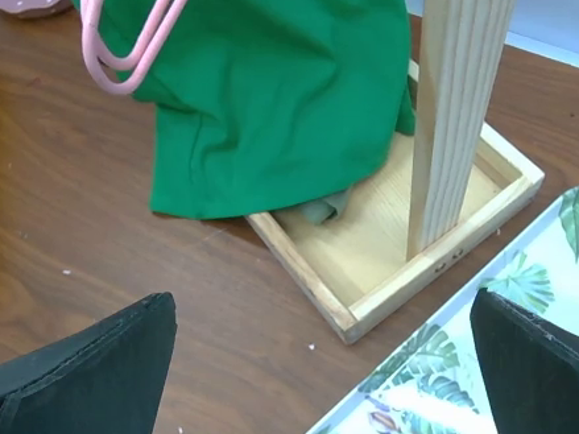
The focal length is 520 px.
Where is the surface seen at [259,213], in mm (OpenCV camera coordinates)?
(-28, -3, 494)

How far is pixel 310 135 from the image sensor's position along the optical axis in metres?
0.50

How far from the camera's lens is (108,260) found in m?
0.56

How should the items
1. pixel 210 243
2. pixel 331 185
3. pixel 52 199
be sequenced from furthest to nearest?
1. pixel 52 199
2. pixel 210 243
3. pixel 331 185

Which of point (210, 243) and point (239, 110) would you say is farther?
point (210, 243)

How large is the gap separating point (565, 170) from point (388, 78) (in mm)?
206

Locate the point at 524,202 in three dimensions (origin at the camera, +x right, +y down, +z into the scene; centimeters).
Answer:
(22.8, -1.4, 48.9)

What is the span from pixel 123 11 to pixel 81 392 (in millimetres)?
419

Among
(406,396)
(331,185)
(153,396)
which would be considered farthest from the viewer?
(331,185)

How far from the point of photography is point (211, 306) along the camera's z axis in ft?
1.69

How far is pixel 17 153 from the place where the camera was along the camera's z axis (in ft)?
2.13

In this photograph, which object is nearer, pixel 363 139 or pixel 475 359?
pixel 475 359

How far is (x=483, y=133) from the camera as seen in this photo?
493 mm

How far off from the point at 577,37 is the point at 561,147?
149 millimetres

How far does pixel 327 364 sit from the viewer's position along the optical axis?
47.2cm

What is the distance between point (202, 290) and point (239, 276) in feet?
0.13

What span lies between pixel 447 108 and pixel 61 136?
515 mm

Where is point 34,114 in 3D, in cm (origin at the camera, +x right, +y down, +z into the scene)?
(-31.6, -12.8, 67.2)

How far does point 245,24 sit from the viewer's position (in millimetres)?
479

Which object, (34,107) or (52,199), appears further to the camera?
(34,107)

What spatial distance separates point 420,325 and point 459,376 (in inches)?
2.29

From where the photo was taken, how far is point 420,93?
0.922ft

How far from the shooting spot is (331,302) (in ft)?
1.45
